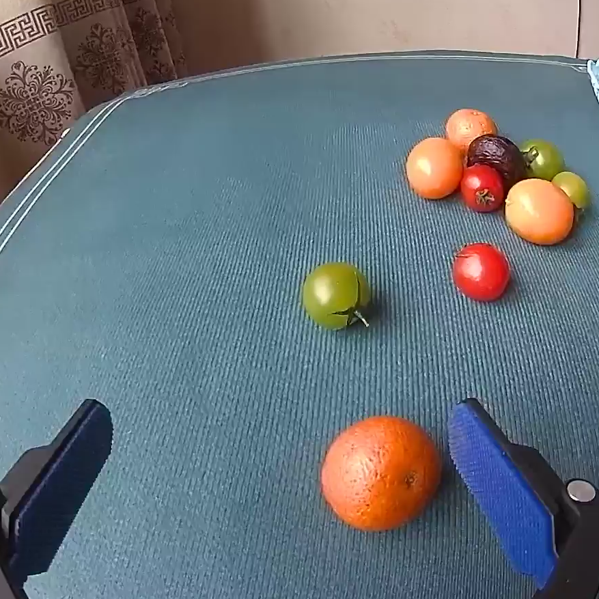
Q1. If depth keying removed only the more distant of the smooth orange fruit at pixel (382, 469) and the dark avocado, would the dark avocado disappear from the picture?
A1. Yes.

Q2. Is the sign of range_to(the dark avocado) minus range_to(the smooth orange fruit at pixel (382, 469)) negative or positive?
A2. Positive.

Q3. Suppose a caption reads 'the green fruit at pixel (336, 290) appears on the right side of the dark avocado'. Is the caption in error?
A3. Yes.

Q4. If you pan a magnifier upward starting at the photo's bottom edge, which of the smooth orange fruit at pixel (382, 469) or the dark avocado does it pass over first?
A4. The smooth orange fruit.

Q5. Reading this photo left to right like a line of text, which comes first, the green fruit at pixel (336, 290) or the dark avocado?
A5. The green fruit.

